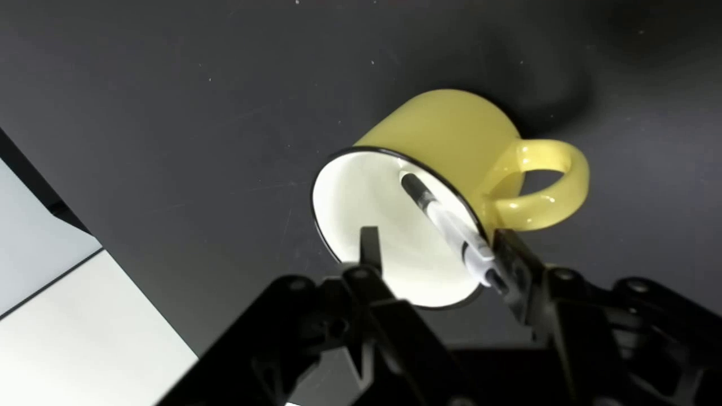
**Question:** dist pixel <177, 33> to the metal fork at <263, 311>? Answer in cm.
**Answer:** not found

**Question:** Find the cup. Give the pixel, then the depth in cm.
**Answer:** <450, 121>, 19 cm

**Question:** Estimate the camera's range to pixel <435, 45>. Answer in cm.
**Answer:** 23 cm

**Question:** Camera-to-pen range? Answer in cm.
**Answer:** 18 cm

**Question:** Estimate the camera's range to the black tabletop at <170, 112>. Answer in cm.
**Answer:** 40 cm

